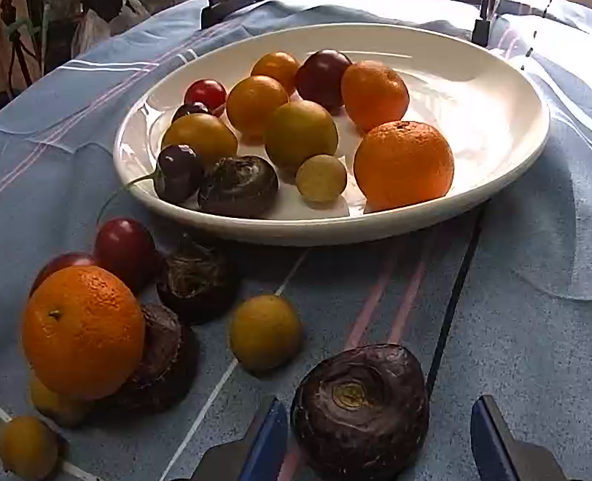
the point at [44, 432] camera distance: 13.6 cm
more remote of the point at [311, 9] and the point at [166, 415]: The point at [311, 9]
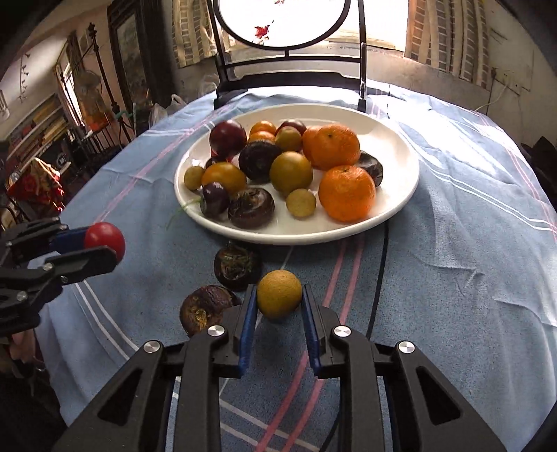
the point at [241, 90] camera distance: 50.2 cm
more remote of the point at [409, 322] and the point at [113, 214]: The point at [113, 214]
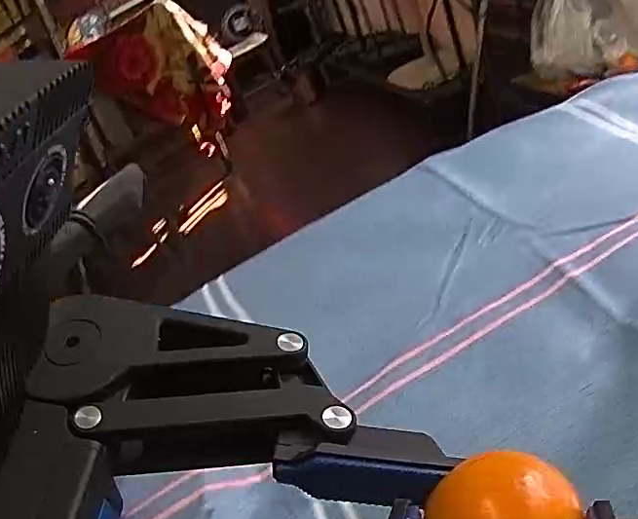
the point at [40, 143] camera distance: 10.6 cm
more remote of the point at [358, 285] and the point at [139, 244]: The point at [139, 244]
